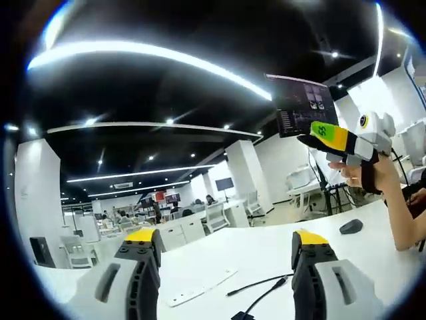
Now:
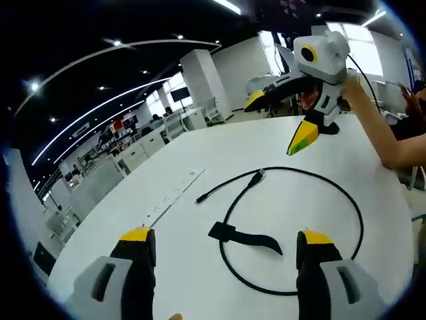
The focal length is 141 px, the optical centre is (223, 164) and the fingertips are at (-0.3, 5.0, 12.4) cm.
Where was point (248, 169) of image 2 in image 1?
[275, 275]
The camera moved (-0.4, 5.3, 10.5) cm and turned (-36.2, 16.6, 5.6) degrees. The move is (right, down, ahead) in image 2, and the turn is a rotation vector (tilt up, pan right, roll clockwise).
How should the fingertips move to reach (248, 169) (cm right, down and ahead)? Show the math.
Match in image 1: (275, 275)
Lens distortion: too large to triangulate
Depth by eye ≈ 37.5 cm
Right of the camera ≈ 6.8 cm
Down from the camera ≈ 1.4 cm
From the fingertips = (right, down, depth) - fingertips = (6.8, 1.4, 37.5) - (-0.3, 5.0, 12.4) = (7.1, -3.6, 25.1) cm
Would closing now pinch that exact spot? no
